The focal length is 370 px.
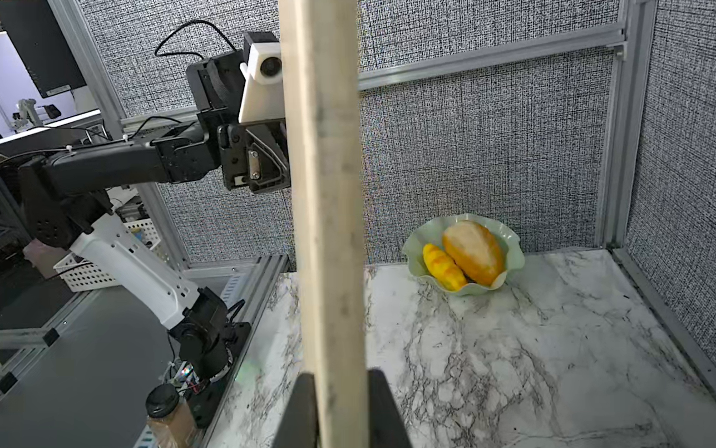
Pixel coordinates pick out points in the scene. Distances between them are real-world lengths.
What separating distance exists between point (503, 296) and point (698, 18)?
49.5 centimetres

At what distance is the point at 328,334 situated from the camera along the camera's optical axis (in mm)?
63

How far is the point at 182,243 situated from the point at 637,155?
1.05 m

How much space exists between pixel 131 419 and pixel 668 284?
0.95m

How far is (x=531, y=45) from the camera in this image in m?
0.64

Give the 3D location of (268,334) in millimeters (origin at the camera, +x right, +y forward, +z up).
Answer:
(-184, 783, -206)

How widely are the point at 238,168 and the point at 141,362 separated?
0.61 m

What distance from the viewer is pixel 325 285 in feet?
0.20

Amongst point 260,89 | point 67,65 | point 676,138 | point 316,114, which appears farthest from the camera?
point 67,65

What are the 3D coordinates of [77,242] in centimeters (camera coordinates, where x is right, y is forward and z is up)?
(-40.8, 53.2, -2.4)

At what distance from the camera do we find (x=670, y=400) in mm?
549

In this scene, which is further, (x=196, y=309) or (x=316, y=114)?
(x=196, y=309)

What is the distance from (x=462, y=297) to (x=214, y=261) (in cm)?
65.8

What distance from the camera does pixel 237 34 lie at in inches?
27.85

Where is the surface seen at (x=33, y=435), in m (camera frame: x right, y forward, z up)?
(-0.586, 0.690, -0.352)

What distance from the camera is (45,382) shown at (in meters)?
0.79

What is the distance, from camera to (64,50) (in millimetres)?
857

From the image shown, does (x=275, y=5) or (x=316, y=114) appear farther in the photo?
(x=275, y=5)

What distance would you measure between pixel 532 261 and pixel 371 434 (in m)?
0.82

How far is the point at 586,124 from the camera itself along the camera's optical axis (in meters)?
0.71

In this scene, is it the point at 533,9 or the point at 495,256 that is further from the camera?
the point at 495,256

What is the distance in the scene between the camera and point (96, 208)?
1.777 feet

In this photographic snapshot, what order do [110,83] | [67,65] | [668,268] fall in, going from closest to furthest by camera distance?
[668,268]
[110,83]
[67,65]
